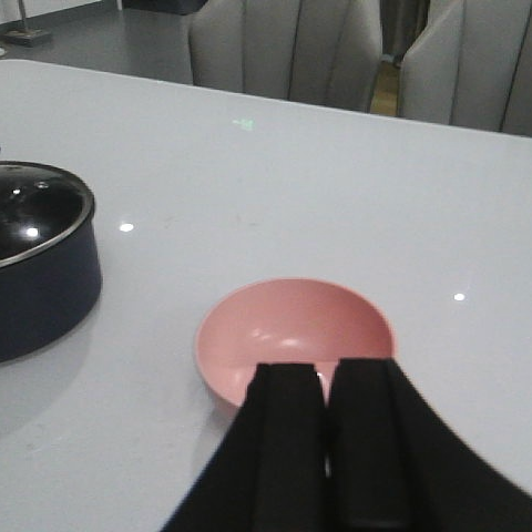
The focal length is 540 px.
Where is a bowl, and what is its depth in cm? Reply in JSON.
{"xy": [315, 321], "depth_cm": 41.1}
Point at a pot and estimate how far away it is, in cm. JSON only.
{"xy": [32, 282], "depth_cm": 37.8}
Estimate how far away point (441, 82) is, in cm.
121.0
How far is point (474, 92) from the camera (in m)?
1.234
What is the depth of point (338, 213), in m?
0.624
